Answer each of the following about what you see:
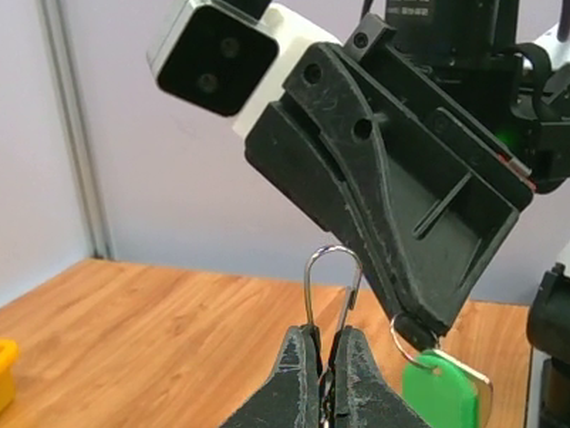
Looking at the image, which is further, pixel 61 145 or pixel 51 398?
pixel 61 145

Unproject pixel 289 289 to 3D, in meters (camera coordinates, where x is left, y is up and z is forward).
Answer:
(-0.007, -0.107, 0.866)

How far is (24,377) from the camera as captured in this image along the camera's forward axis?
2.301 ft

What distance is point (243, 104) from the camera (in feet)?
0.91

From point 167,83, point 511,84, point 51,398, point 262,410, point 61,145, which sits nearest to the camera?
point 262,410

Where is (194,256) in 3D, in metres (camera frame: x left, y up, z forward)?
(0.149, -0.073, 1.031)

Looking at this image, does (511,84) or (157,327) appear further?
(157,327)

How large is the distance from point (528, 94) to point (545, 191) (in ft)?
0.20

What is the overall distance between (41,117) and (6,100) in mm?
67

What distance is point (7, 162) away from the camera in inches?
36.27

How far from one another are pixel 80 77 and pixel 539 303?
0.79 metres

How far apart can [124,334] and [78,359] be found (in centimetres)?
6.6

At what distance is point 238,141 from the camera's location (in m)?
0.93

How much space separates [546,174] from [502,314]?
18.20 inches

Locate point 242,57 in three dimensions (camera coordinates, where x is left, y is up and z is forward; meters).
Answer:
(0.017, 0.064, 0.263)

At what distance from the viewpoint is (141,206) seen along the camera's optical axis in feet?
3.41

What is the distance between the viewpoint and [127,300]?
0.87 meters

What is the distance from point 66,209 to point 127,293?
22.2cm

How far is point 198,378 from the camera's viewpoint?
671mm

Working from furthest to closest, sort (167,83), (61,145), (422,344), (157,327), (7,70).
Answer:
1. (61,145)
2. (7,70)
3. (157,327)
4. (167,83)
5. (422,344)

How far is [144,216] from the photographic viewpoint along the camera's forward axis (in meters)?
1.05

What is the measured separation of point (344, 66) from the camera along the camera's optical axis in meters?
0.23
